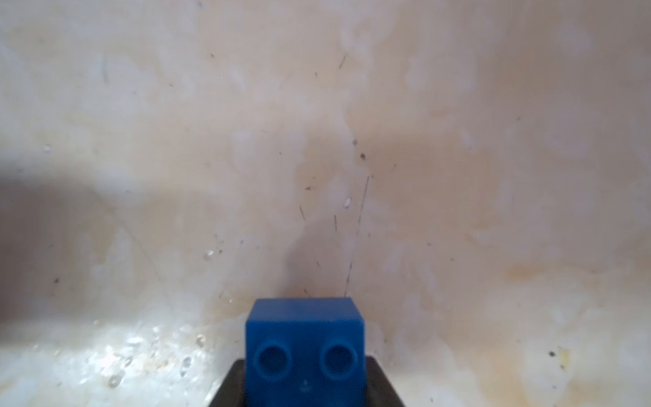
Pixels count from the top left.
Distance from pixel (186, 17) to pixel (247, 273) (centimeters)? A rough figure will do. Roughly 9 cm in a straight line.
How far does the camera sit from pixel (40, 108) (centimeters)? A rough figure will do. It's 10 cm away.
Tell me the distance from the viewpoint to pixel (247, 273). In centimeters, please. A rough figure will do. Depth: 11 cm.
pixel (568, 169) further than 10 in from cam no
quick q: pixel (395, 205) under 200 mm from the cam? yes
